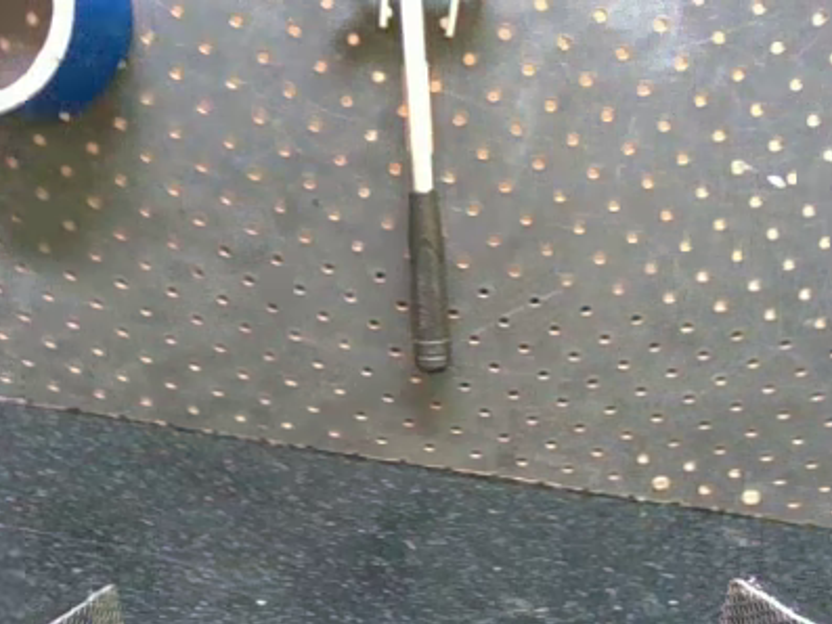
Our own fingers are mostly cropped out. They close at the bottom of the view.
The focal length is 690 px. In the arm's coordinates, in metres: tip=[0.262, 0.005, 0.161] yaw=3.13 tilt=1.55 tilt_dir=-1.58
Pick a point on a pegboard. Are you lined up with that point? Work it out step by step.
Pegboard: at (765, 189)
Going straight down, the gripper lands: below the image
Gap right in the image ~ 0.155 m
Gap up in the image ~ 0.257 m
Image right, in the arm's axes = (cos(yaw), sin(yaw)) = (cos(3.13), sin(3.13)) = (-1.000, 0.012)
Image up, in the arm's axes = (-sin(yaw), cos(yaw)) = (-0.012, -1.000)
Move = gap right * image right + gap up * image up = 0.155 * (-1.000, 0.012) + 0.257 * (-0.012, -1.000) = (-0.158, -0.255) m
Goal = tip + move = (0.262, 0.005) + (-0.158, -0.255) = (0.104, -0.250) m
Length of the move = sqrt((-0.158)**2 + (-0.255)**2) = 0.300 m
Lined up (within 0.02 m)? 0.300 >= 0.02, so no
